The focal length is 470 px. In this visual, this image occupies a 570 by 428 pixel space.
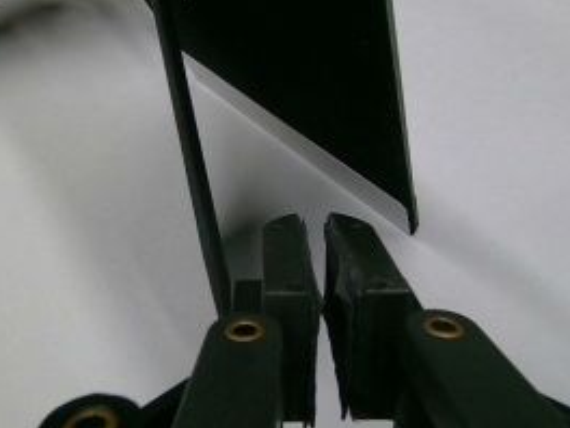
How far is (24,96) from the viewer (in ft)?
0.95

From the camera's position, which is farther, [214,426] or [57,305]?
[57,305]

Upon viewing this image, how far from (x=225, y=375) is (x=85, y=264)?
0.571ft

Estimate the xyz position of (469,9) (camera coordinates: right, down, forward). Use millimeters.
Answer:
(110, -122, 283)

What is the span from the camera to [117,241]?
0.715ft

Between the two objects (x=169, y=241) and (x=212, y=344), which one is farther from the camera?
(x=169, y=241)

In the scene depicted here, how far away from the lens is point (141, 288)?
20.2 centimetres

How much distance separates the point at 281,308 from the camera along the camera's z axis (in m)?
0.08

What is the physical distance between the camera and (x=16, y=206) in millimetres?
239

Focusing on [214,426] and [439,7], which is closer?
[214,426]

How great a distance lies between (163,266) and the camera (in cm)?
20.7

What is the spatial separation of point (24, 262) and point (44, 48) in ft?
0.57

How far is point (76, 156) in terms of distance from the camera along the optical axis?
253mm

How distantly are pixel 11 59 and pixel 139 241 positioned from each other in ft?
0.64

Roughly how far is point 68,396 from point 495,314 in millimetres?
167

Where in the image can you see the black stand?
(292,59)

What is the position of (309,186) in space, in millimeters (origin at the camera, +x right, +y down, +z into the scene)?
(12, -13, 222)

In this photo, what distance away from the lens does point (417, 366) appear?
66 mm
